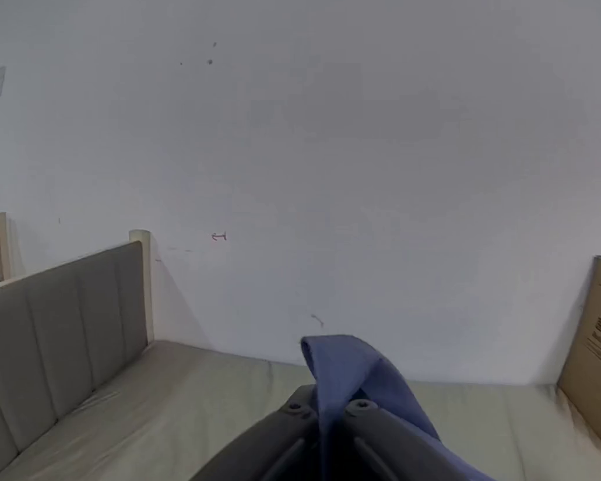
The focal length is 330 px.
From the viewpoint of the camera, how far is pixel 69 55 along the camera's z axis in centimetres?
99.9

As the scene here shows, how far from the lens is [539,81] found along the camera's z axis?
2.523 ft

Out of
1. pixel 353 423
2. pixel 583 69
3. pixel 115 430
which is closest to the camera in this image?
pixel 353 423

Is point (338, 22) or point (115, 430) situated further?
point (338, 22)

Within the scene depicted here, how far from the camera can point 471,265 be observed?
2.974 feet

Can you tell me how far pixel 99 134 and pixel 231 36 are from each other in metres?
0.58

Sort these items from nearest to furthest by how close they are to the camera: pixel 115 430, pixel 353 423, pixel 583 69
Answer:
1. pixel 353 423
2. pixel 115 430
3. pixel 583 69

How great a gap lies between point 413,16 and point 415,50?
0.383 feet

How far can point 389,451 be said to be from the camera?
68 millimetres

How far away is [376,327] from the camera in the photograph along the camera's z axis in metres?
0.99

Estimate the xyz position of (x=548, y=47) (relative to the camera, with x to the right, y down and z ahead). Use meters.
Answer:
(0.772, -0.630, 0.739)

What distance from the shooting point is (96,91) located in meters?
1.01

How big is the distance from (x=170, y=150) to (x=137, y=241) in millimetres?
310

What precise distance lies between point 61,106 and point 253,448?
147.6 centimetres

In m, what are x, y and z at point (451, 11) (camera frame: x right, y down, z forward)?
(0.441, -0.702, 0.782)

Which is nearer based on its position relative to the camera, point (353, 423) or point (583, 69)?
point (353, 423)

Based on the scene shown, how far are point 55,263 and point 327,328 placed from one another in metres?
1.15

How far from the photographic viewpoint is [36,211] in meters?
1.14

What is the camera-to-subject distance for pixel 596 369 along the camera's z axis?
718mm

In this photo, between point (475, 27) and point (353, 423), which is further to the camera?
point (475, 27)

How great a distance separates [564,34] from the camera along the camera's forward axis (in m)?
0.71

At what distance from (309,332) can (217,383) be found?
32.7 centimetres

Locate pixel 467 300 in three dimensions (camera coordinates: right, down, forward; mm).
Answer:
(513, 184, 926)
